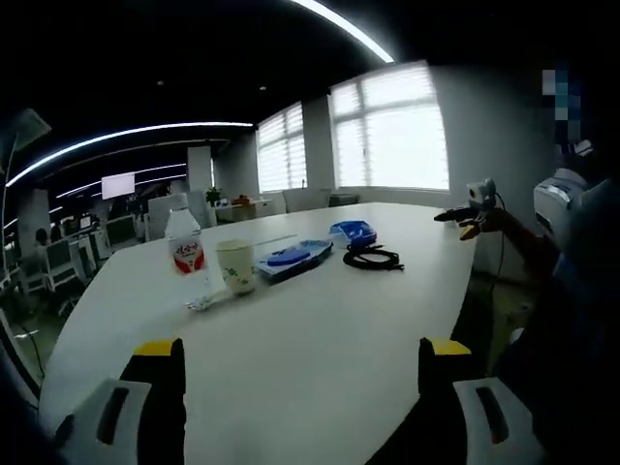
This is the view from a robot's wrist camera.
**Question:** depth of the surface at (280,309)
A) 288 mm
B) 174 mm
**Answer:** A

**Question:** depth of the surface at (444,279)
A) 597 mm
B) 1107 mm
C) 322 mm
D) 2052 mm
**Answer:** C

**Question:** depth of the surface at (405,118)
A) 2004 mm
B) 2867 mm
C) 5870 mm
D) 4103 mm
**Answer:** A

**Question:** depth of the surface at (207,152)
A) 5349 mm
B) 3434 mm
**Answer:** A

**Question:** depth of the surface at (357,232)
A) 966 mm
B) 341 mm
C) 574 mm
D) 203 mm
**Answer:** C

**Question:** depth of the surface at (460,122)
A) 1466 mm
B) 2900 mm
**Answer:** A

